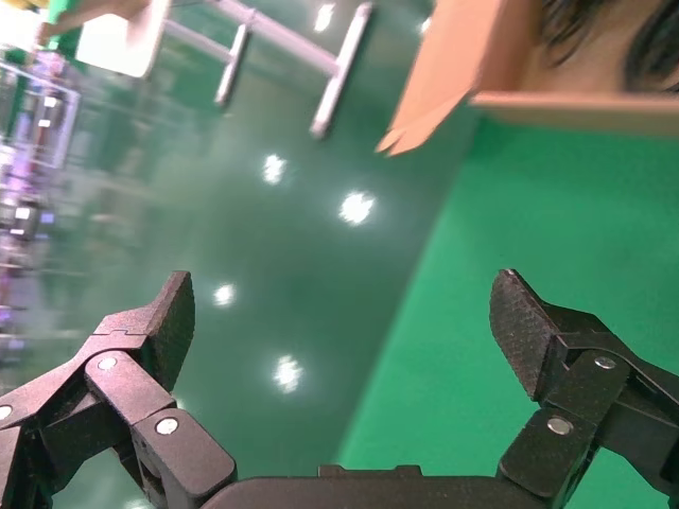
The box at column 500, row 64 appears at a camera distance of 0.351 metres.
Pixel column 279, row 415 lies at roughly 1.812 metres from the camera.
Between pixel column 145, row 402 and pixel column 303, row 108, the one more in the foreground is pixel column 145, row 402.
